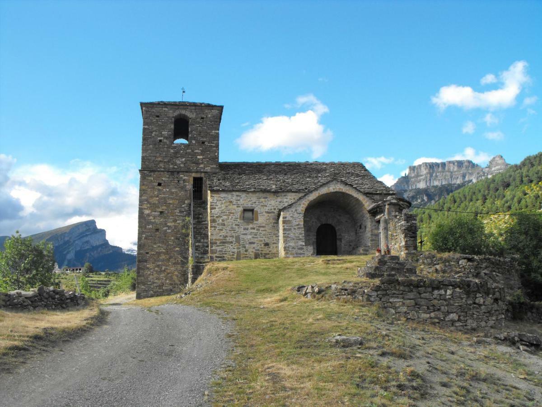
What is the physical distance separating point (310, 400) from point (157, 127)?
23778 millimetres

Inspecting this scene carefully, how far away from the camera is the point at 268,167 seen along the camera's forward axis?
94.4 feet

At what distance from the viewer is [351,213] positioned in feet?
85.8

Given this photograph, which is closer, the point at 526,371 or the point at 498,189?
the point at 526,371

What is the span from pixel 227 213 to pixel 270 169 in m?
4.96

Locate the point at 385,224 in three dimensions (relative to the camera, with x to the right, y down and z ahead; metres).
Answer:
(5.49, 0.99, 21.23)

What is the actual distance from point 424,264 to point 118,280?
52426 millimetres

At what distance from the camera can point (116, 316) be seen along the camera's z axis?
13.8 m

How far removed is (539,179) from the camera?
4906 centimetres

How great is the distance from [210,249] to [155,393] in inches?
680

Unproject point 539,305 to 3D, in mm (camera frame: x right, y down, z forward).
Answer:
(11157, 4225, 18375)

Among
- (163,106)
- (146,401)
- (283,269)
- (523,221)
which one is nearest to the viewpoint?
(146,401)

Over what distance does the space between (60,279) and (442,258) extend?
5181 cm

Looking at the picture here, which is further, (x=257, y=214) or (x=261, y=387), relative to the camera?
(x=257, y=214)

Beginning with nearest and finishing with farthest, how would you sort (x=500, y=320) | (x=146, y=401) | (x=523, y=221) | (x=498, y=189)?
(x=146, y=401) → (x=500, y=320) → (x=523, y=221) → (x=498, y=189)

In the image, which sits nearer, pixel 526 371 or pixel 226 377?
pixel 226 377

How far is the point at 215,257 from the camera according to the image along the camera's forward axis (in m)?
24.5

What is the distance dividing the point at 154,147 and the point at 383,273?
18300 millimetres

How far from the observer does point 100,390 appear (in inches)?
291

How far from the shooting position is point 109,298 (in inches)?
1243

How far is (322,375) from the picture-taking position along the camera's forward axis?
791cm

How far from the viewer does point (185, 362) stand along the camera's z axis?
889 cm

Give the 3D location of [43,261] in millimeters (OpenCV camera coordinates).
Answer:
(-17908, 4526, 34812)
